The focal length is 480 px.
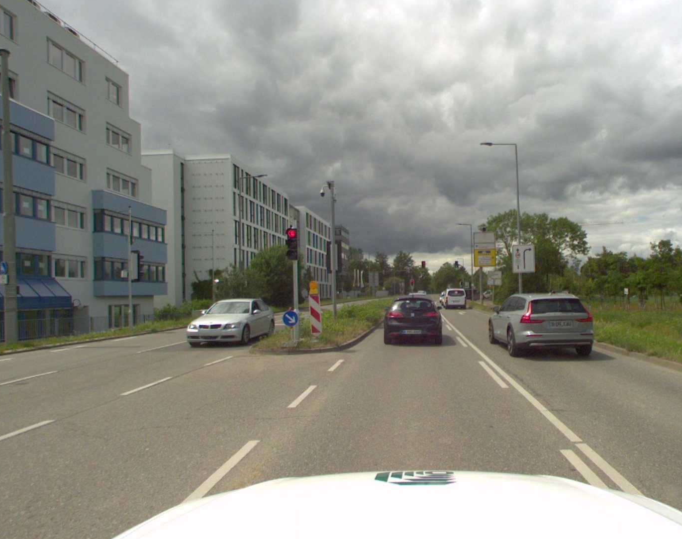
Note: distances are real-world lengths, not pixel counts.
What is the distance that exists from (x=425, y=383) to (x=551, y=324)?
3758mm

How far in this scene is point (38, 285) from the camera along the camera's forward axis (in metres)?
33.1

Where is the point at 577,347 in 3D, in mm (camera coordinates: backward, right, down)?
(-10362, 5467, 1763)

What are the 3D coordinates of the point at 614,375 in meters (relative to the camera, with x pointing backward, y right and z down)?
(-7.72, 4.77, 1.82)

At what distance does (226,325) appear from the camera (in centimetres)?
1598

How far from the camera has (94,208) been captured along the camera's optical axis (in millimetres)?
40009

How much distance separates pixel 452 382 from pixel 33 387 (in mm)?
7523

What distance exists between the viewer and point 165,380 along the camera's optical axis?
9.35 metres

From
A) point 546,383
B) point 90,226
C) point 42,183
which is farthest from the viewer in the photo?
point 90,226

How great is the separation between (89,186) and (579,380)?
133ft

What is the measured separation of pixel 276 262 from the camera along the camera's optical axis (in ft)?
141

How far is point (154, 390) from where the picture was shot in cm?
837

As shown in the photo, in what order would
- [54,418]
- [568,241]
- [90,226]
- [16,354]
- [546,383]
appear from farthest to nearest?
[568,241] > [90,226] > [16,354] > [546,383] > [54,418]

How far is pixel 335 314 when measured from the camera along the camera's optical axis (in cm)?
2102

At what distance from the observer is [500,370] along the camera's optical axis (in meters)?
8.83

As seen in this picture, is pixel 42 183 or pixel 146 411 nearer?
pixel 146 411

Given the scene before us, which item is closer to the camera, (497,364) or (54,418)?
(54,418)

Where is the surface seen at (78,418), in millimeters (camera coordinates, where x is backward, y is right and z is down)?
(-6682, -3303, 1906)

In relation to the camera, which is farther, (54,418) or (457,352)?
(457,352)

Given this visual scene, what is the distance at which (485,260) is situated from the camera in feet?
156

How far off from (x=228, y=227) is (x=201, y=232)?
339 cm

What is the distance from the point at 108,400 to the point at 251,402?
237 cm

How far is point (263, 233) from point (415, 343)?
61.4m
